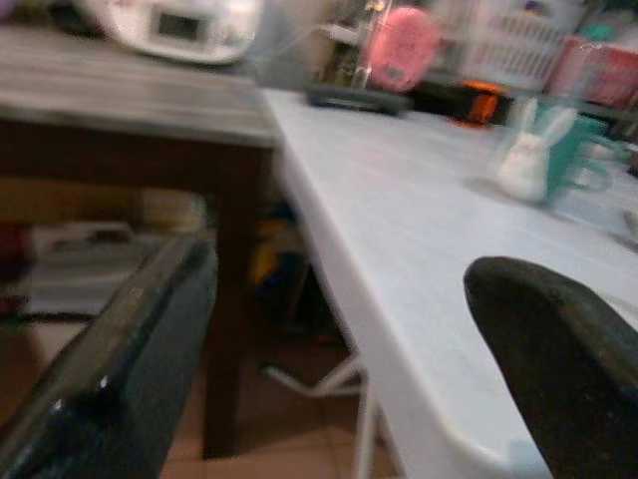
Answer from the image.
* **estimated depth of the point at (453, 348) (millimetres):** 199
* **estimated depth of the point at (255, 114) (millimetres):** 548
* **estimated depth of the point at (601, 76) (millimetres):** 922
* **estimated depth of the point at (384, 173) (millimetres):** 439
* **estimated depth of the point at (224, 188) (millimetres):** 515
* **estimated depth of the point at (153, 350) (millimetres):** 64
